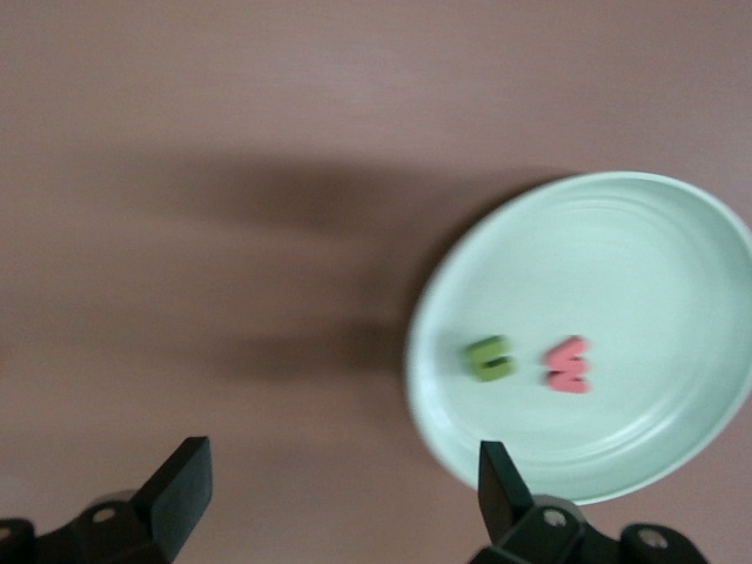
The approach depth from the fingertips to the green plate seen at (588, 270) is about 92 mm.
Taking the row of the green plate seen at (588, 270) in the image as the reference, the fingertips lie below it.
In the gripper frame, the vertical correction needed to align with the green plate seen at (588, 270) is 57 mm up.
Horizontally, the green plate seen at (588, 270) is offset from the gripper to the right.
